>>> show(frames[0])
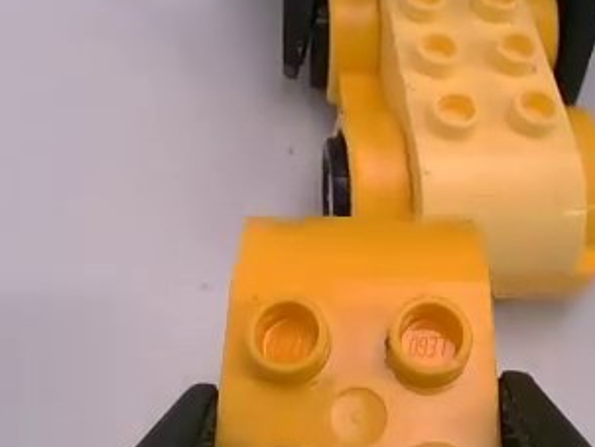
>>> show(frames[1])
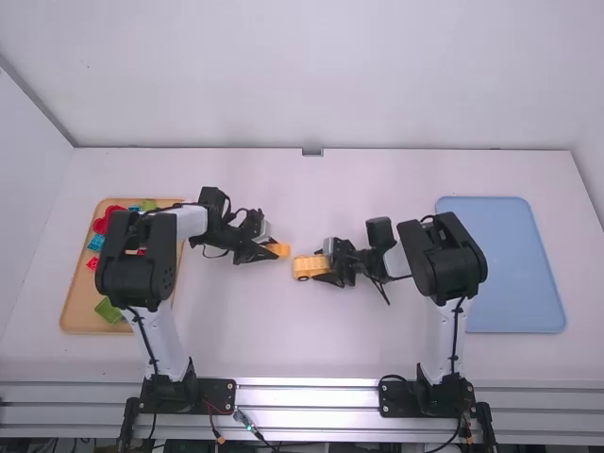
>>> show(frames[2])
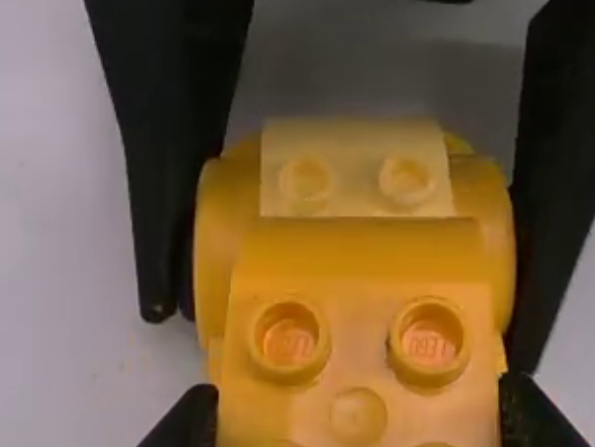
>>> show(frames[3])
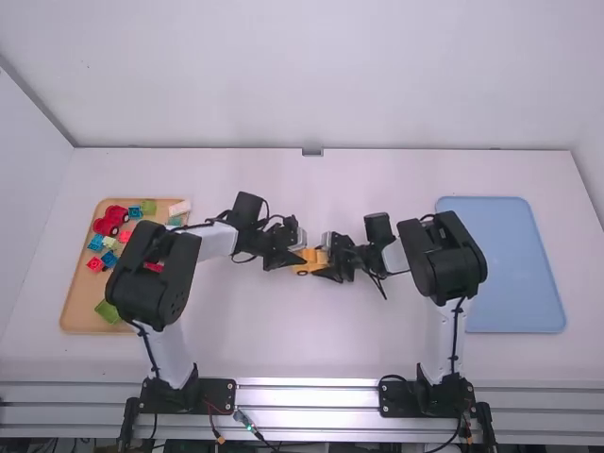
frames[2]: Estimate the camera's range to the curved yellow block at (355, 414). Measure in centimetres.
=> approximately 8.9 centimeters
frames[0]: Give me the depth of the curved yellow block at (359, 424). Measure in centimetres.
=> approximately 9.0 centimeters
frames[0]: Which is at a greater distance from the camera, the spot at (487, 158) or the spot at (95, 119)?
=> the spot at (95, 119)
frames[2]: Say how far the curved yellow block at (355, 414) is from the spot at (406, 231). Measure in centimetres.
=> approximately 2.6 centimeters
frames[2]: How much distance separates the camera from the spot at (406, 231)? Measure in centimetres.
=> approximately 10.4 centimeters
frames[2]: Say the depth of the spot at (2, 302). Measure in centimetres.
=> approximately 16.2 centimeters
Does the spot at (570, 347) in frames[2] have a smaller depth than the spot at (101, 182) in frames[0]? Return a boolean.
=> true
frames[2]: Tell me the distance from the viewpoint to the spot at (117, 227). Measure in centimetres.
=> approximately 16.8 centimeters
